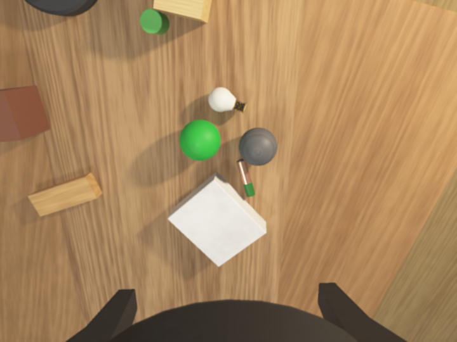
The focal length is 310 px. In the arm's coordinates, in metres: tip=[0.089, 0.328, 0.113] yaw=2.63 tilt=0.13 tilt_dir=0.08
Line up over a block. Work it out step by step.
Block: pixel (65, 194)
Where the gripper would land: (244, 154)
Gap right in the picture ≈ -0.213 m
Gap up in the picture ≈ -0.059 m
Picture right, in the arm's axes = (cos(yaw), sin(yaw)) = (cos(2.63), sin(2.63)) = (-0.872, 0.490)
Picture up, in the arm's axes = (-sin(yaw), cos(yaw)) = (-0.490, -0.872)
Move = gap right × picture right + gap up × picture up = -0.213 × (-0.872, 0.490) + (-0.059) × (-0.490, -0.872) = (0.215, -0.053) m
Target = tip + move = (0.089, 0.328) + (0.215, -0.053) = (0.304, 0.275) m
Distance to move = √(0.215² + (-0.053)²) = 0.221 m
Lined up already (within 0.02 m)? 0.221 ≥ 0.02, so no
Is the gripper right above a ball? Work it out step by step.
Ball: pixel (258, 146)
Where the gripper would land: (244, 154)
Gap right in the picture ≈ 0.012 m
Gap up in the picture ≈ 0.010 m
Picture right, in the arm's axes = (cos(yaw), sin(yaw)) = (cos(2.63), sin(2.63)) = (-0.872, 0.490)
Picture up, in the arm's axes = (-sin(yaw), cos(yaw)) = (-0.490, -0.872)
Move = gap right × picture right + gap up × picture up = 0.012 × (-0.872, 0.490) + 0.010 × (-0.490, -0.872) = (-0.015, -0.003) m
Target = tip + move = (0.089, 0.328) + (-0.015, -0.003) = (0.074, 0.325) m
Distance to move = √((-0.015)² + (-0.003)²) = 0.015 m
Lined up (within 0.02 m)? 0.015 < 0.02, so yes
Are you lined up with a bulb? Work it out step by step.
Bulb: pixel (225, 101)
Where the gripper would land: (244, 154)
Gap right in the picture ≈ -0.020 m
Gap up in the picture ≈ 0.052 m
Picture right, in the arm's axes = (cos(yaw), sin(yaw)) = (cos(2.63), sin(2.63)) = (-0.872, 0.490)
Picture up, in the arm's axes = (-sin(yaw), cos(yaw)) = (-0.490, -0.872)
Move = gap right × picture right + gap up × picture up = -0.020 × (-0.872, 0.490) + 0.052 × (-0.490, -0.872) = (-0.008, -0.055) m
Target = tip + move = (0.089, 0.328) + (-0.008, -0.055) = (0.081, 0.273) m
Distance to move = √((-0.008)² + (-0.055)²) = 0.056 m
Lined up (within 0.02 m)? 0.056 ≥ 0.02, so no
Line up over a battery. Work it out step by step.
Battery: pixel (245, 178)
Where the gripper would land: (244, 154)
Gap right in the picture ≈ 0.000 m
Gap up in the picture ≈ -0.035 m
Picture right, in the arm's axes = (cos(yaw), sin(yaw)) = (cos(2.63), sin(2.63)) = (-0.872, 0.490)
Picture up, in the arm's axes = (-sin(yaw), cos(yaw)) = (-0.490, -0.872)
Move = gap right × picture right + gap up × picture up = 0.000 × (-0.872, 0.490) + (-0.035) × (-0.490, -0.872) = (0.017, 0.031) m
Target = tip + move = (0.089, 0.328) + (0.017, 0.031) = (0.106, 0.359) m
Distance to move = √(0.017² + 0.031²) = 0.035 m
Lined up already (within 0.02 m)? 0.035 ≥ 0.02, so no
